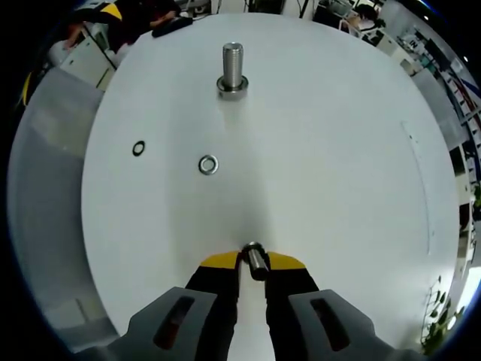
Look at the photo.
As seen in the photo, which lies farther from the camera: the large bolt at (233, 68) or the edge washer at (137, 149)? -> the edge washer
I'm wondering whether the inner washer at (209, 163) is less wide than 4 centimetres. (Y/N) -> Y
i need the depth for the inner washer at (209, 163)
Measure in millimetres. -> roughly 147 millimetres
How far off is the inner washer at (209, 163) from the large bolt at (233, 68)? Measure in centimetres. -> roughly 9.7 centimetres
